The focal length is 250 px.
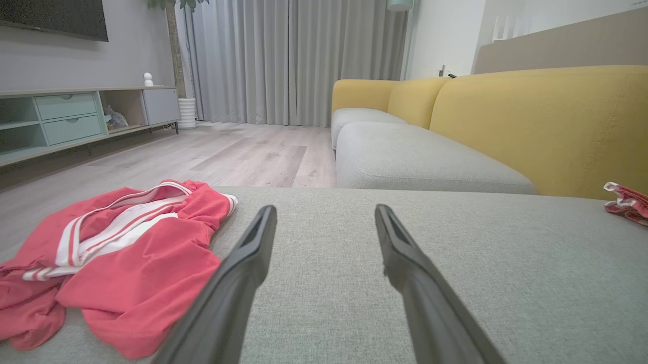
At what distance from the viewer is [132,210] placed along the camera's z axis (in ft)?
0.923

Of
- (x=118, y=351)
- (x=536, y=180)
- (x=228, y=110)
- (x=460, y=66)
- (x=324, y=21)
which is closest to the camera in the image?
(x=118, y=351)

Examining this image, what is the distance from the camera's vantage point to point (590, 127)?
616 millimetres

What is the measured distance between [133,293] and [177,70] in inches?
137.58

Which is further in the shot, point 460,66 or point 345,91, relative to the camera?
point 345,91

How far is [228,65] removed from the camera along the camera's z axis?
3.503 metres

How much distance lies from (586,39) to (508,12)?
0.896 metres

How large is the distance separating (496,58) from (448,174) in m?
1.297

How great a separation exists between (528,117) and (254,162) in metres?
1.643

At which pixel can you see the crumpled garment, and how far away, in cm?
[172,249], 21.9 cm

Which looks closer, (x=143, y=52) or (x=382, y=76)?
(x=143, y=52)

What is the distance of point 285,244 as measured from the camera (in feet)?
0.952

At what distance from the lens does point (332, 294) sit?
0.225 meters

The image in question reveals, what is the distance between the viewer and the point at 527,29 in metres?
1.528

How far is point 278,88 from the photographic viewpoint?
3.603 metres

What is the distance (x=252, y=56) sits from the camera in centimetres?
345.4

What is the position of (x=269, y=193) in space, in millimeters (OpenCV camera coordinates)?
(-100, -1, 449)

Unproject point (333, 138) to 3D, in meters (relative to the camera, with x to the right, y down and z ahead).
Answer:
(0.078, -0.465, 2.085)
